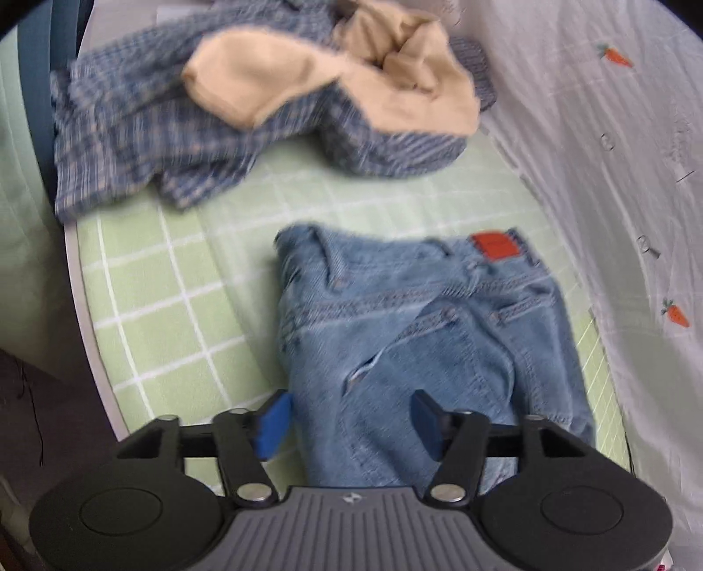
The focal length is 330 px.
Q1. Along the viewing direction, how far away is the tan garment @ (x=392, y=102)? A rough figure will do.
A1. 311 mm

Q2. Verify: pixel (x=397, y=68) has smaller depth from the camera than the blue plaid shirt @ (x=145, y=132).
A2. nope

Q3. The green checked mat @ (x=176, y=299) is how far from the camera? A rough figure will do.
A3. 180 mm

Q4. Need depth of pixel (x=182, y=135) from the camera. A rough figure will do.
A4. 162 mm

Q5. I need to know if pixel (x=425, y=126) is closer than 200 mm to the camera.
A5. nope

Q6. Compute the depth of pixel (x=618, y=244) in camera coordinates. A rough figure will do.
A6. 423 mm

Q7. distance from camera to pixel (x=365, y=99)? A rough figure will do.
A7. 296 mm

